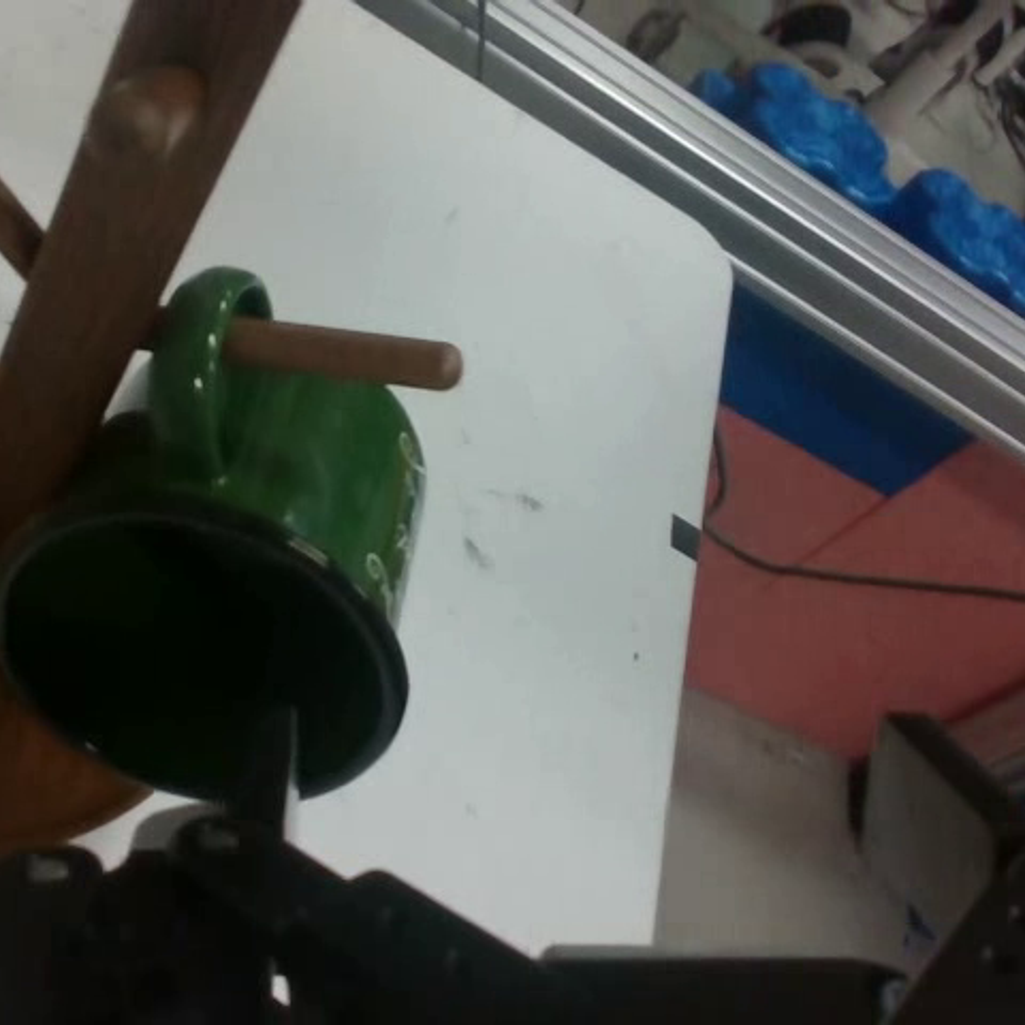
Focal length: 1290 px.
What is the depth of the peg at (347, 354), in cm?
25.8
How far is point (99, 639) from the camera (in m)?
0.314
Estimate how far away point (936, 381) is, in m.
0.921
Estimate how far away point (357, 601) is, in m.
0.263
